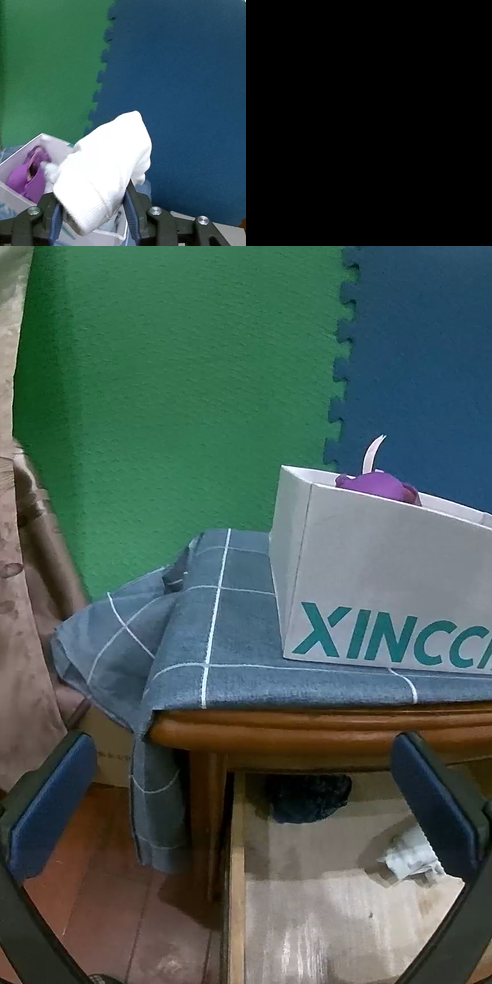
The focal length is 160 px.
Question: camera to the white folded underwear seen at [105, 172] distance pls
[a] 4.5 centimetres
[b] 9.2 centimetres
[c] 2.2 centimetres
[d] 19.0 centimetres
Answer: [b] 9.2 centimetres

Question: camera to the point at [211, 88] distance pls
[a] 23.9 centimetres
[b] 47.9 centimetres
Answer: [b] 47.9 centimetres

Question: camera to the white XINCCI box seen at [1, 188] distance pls
[a] 12.9 centimetres
[b] 23.0 centimetres
Answer: [b] 23.0 centimetres

Question: camera to the point at [179, 183] distance pls
[a] 115.2 centimetres
[b] 62.6 centimetres
Answer: [b] 62.6 centimetres

Question: camera to the purple garment seen at [29, 178] distance pls
[a] 28.5 centimetres
[b] 13.6 centimetres
Answer: [a] 28.5 centimetres

Question: camera to the point at [88, 211] distance pls
[a] 15.9 centimetres
[b] 4.3 centimetres
[c] 8.2 centimetres
Answer: [c] 8.2 centimetres

Question: Given the point at [98, 4] and the point at [48, 41], return the one farther from the camera.
[a] the point at [48, 41]
[b] the point at [98, 4]
Answer: [a] the point at [48, 41]

